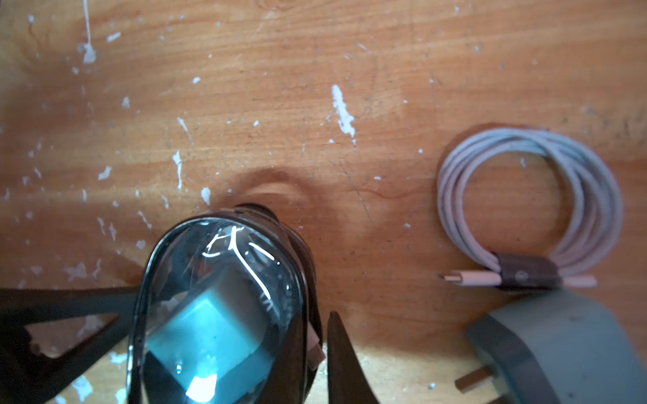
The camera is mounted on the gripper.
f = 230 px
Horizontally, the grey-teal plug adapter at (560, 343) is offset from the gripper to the right.
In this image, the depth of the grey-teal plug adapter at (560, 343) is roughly 83mm.
